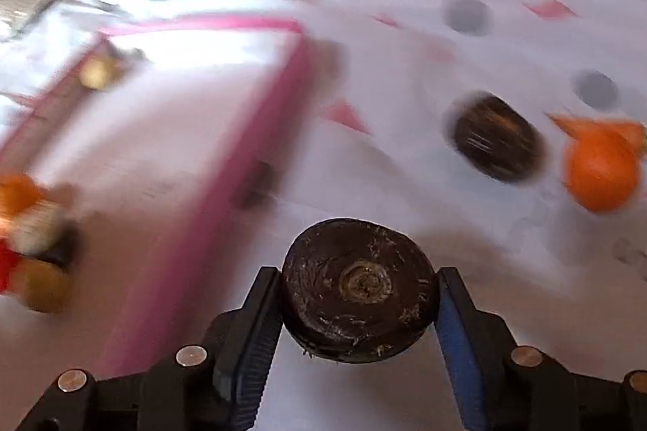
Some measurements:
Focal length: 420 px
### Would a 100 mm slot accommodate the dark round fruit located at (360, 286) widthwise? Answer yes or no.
yes

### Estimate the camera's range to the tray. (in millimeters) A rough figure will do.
211 mm

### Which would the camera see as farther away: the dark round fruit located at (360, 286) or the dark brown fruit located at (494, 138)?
the dark brown fruit

